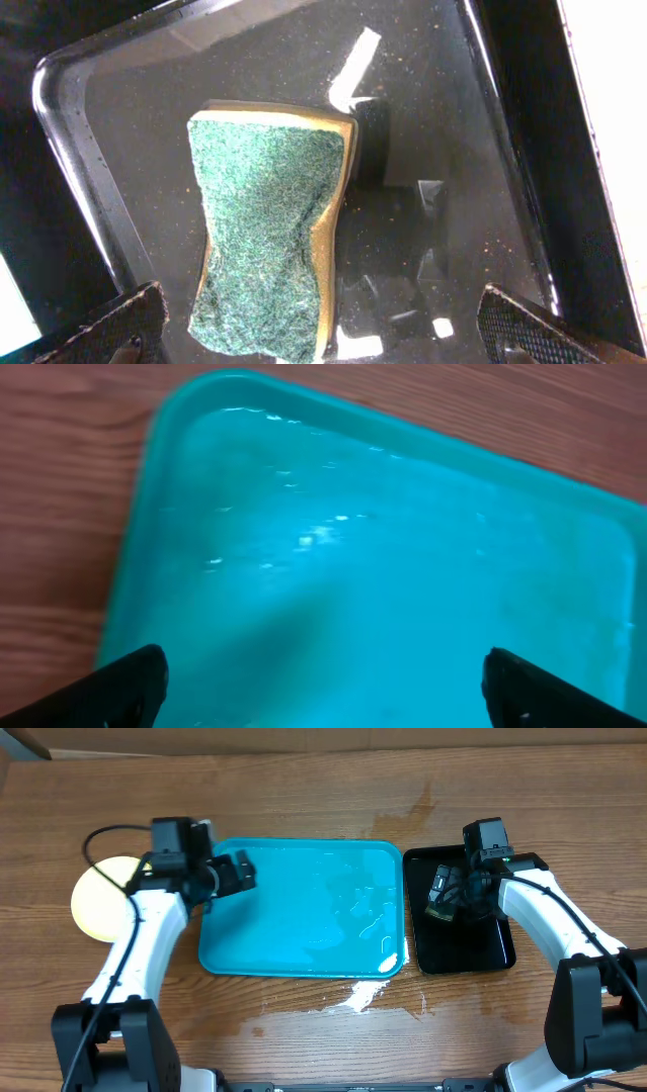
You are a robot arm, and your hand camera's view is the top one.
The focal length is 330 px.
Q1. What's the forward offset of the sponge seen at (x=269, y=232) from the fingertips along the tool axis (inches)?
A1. 1 in

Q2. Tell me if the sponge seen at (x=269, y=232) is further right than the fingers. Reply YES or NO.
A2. NO

